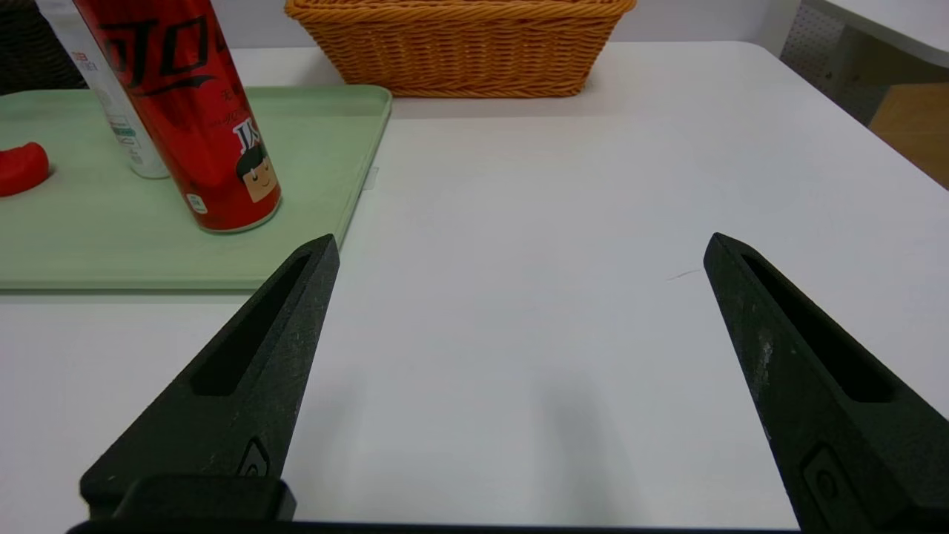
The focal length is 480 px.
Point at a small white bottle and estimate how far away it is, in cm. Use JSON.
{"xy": [111, 111], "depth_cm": 31.9}
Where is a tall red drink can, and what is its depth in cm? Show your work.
Location: (189, 111)
Edge pixels: (143, 125), (237, 72)
Span in pixels = √((237 - 143)² + (125 - 72)²) = 108 px
Physical span ≈ 5.5 cm
Distance = focal length · physical span / span in pixels = 480 · 5.5 / 108 = 24.4 cm
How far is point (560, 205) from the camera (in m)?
0.321
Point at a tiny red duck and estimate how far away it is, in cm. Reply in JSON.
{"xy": [20, 166], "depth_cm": 33.9}
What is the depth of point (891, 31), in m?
0.616
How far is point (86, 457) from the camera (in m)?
0.197
